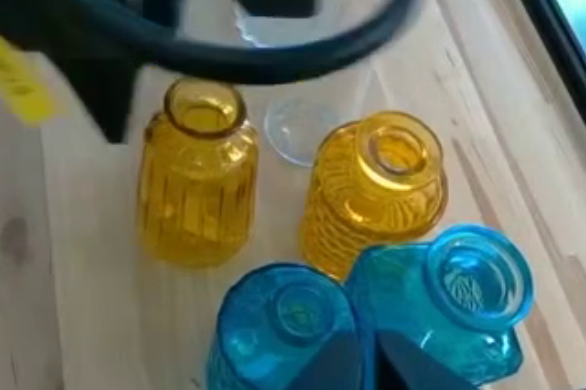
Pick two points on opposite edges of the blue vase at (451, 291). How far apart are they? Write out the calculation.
Actual size ≈ 7.3 cm
Edges: (367, 250), (517, 323)
Size in pixels = √((517 - 367)² + (323 - 250)²) = 167 px
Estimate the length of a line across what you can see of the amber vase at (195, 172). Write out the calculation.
Actual size ≈ 5.5 cm
Edges: (142, 169), (255, 177)
Size in pixels = √((255 - 142)² + (177 - 169)²) = 113 px
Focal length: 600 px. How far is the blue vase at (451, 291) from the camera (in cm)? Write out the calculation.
Depth = focal length · actual size / size in pixels = 600 · 7.3 / 167 = 26.2 cm
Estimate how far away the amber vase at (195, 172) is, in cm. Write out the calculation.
Depth = focal length · actual size / size in pixels = 600 · 5.5 / 113 = 29.2 cm
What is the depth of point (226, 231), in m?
0.317
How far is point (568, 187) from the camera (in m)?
0.501
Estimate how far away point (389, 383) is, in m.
0.090
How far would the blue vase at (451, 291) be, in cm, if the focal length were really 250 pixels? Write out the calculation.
Depth = focal length · actual size / size in pixels = 250 · 7.3 / 167 = 10.9 cm
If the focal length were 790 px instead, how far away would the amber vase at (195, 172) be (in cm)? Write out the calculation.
Depth = focal length · actual size / size in pixels = 790 · 5.5 / 113 = 38.5 cm
